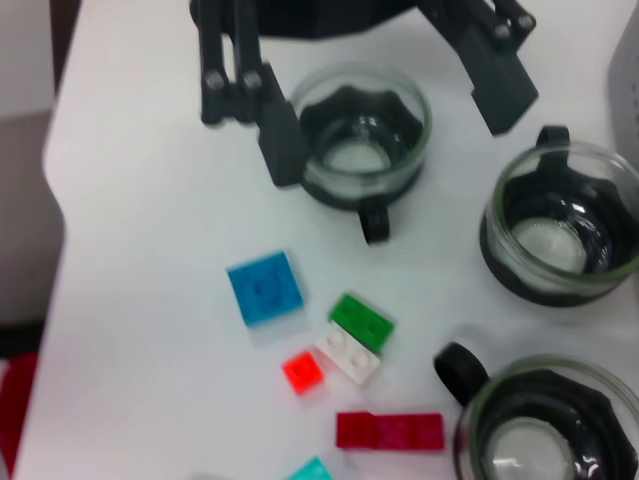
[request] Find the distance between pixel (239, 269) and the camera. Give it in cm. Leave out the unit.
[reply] 31.1
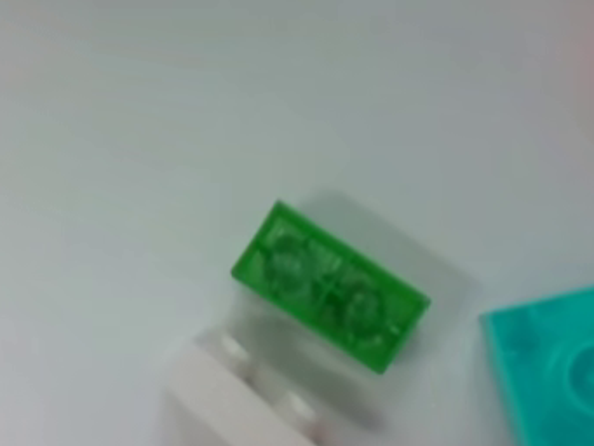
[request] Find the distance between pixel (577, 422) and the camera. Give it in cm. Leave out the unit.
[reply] 18.0
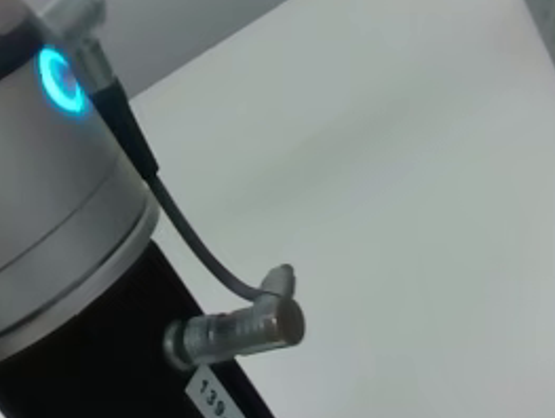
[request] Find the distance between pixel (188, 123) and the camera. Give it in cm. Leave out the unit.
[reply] 69.7
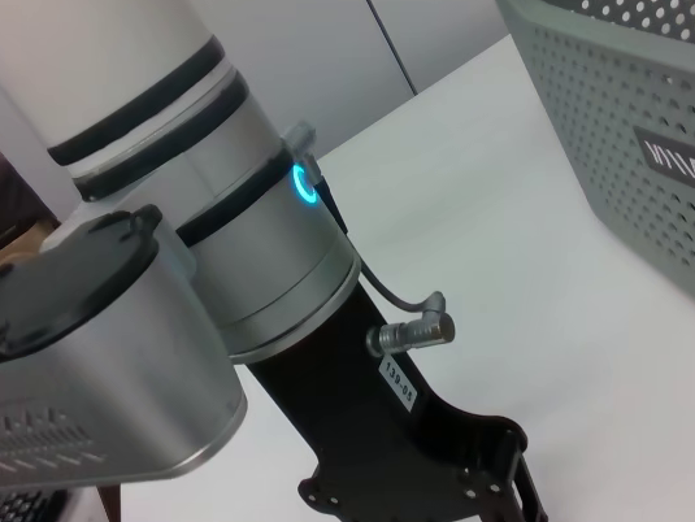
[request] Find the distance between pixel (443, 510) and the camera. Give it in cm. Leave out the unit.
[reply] 28.0
